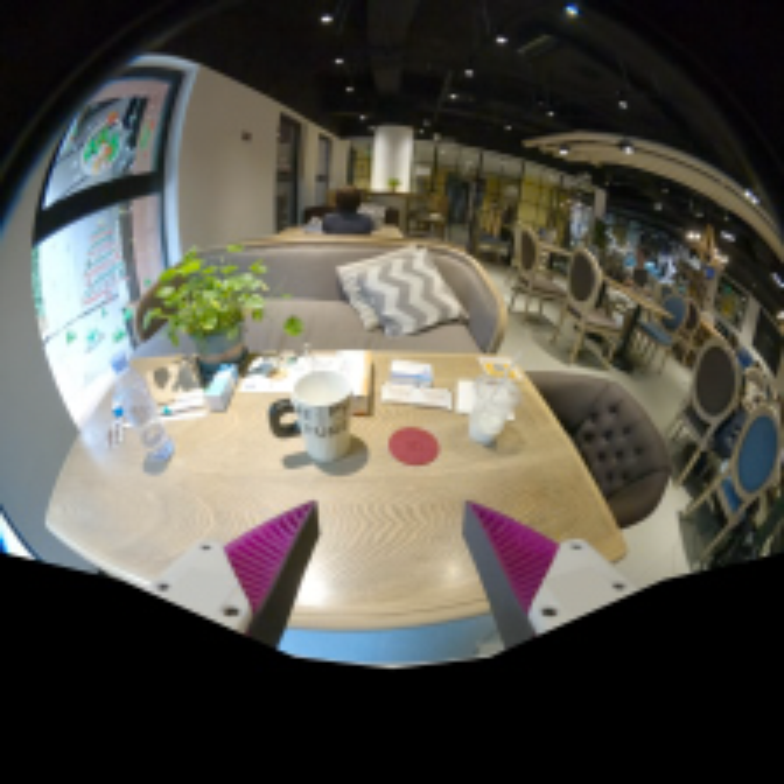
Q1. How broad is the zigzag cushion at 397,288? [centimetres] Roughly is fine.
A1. about 46cm

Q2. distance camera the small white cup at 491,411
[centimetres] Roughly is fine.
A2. about 52cm

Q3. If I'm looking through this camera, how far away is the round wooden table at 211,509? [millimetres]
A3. about 386mm

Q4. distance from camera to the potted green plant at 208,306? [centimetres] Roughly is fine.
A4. about 53cm

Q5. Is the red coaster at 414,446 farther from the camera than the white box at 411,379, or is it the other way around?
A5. the white box

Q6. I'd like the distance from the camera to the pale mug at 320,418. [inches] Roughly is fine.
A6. about 17in

